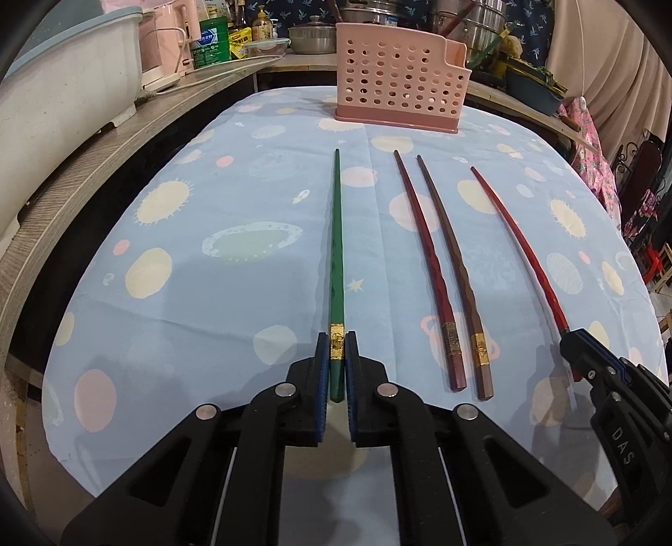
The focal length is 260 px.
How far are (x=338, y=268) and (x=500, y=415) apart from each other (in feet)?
0.440

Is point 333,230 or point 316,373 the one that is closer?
point 316,373

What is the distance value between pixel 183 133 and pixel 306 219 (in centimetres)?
34.4

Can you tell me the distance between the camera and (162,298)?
0.150 m

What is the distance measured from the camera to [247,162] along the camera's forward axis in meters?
0.244

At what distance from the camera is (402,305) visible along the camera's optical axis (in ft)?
0.497

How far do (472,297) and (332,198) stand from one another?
0.133 metres

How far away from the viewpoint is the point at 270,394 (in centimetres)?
7.2

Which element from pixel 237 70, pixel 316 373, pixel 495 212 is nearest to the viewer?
pixel 316 373

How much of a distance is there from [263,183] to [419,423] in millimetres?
222

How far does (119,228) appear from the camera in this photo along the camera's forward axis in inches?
7.54

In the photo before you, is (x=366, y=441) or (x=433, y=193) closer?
(x=366, y=441)

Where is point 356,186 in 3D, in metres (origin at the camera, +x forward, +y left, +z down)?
(0.218, -0.018, -0.075)

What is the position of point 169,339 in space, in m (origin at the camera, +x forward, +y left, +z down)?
(0.133, 0.103, 0.041)

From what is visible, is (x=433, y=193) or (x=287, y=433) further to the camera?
(x=433, y=193)

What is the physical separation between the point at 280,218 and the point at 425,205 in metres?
0.119

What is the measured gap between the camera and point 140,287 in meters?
0.154

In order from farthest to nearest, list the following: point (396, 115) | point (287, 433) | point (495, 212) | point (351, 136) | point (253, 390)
point (396, 115) > point (351, 136) > point (495, 212) > point (253, 390) > point (287, 433)

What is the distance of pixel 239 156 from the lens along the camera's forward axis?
0.253 metres

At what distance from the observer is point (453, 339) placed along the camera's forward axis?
0.134 meters

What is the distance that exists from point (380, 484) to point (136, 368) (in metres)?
0.155

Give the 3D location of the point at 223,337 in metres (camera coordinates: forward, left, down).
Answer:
(0.137, 0.065, 0.037)

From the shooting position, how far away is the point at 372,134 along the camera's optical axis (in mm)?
284
